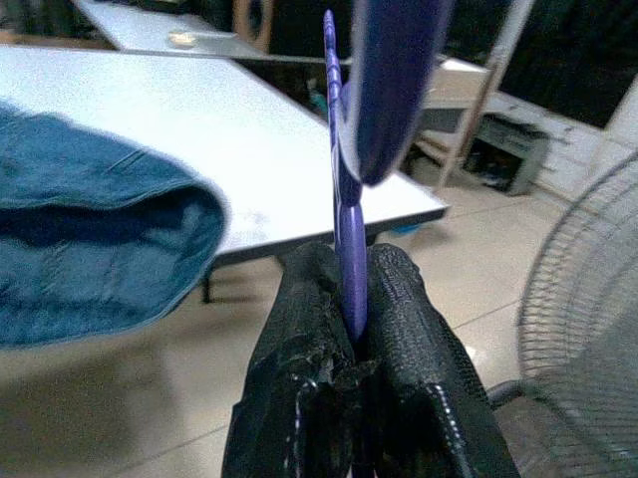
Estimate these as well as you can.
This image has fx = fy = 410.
### Say the depth of the spot at (360, 457). Round it.
Maybe 6 centimeters.

### Report the depth value at the spot at (163, 444). Round it.
It's roughly 84 centimeters from the lens.

### What's the z-distance of the spot at (119, 32) from the camera? Round it.
92 centimeters.

### Between the spot at (534, 439) and the spot at (178, 435), what's the distance? Round it.
I get 69 centimeters.

### How far from the camera would you say the spot at (178, 435) is? Round it.
Roughly 86 centimeters from the viewpoint.

